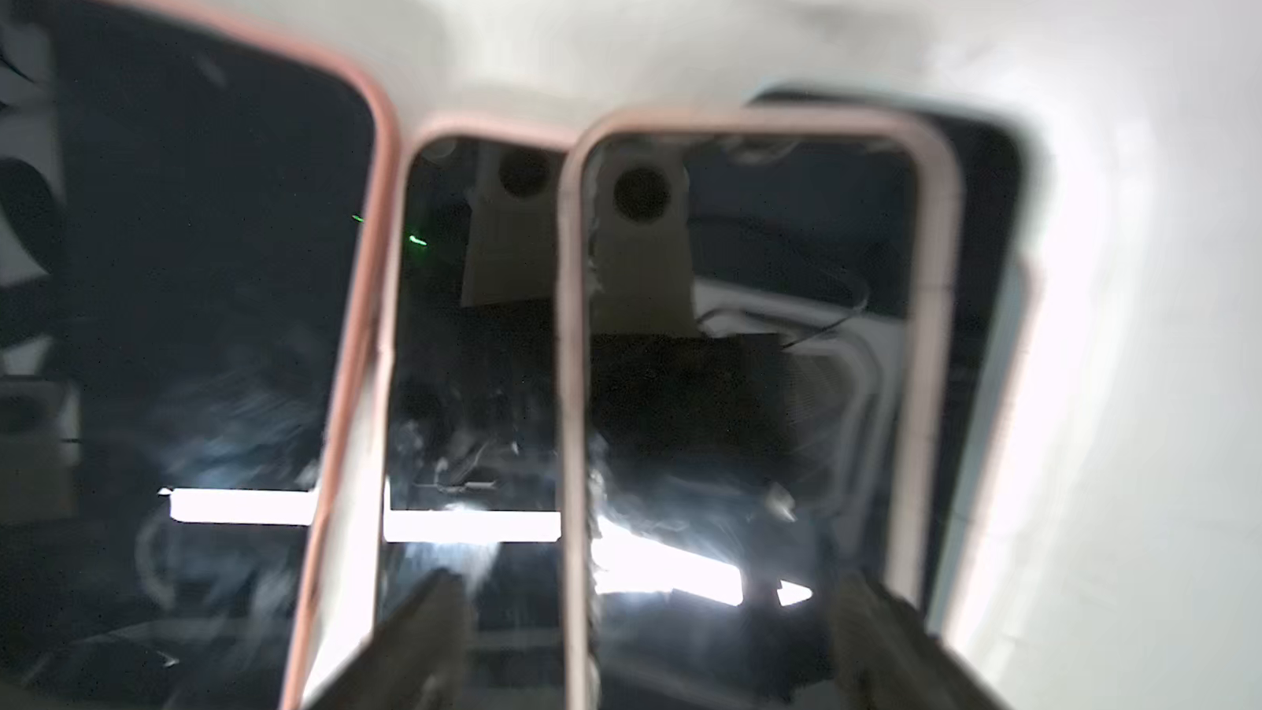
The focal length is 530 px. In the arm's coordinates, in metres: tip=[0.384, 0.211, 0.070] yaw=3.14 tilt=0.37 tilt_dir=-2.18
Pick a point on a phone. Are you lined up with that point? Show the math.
Phone: at (681, 586)
Where the gripper would land: (654, 521)
Offset right in the image ≈ 0.006 m
Offset up in the image ≈ -0.015 m
Image right, in the arm's axes = (cos(yaw), sin(yaw)) = (cos(3.14), sin(3.14)) = (-1.000, 0.002)
Image up, in the arm's axes = (-sin(yaw), cos(yaw)) = (-0.002, -1.000)
Move = offset right × image right + offset up × image up = 0.006 × (-1.000, 0.002) + (-0.015) × (-0.002, -1.000) = (-0.006, 0.015) m
Goal = tip + move = (0.384, 0.211) + (-0.006, 0.015) = (0.378, 0.226) m
Length of the move = √((-0.006)² + 0.015²) = 0.016 m
Lined up (within 0.02 m)? 0.016 < 0.02, so yes
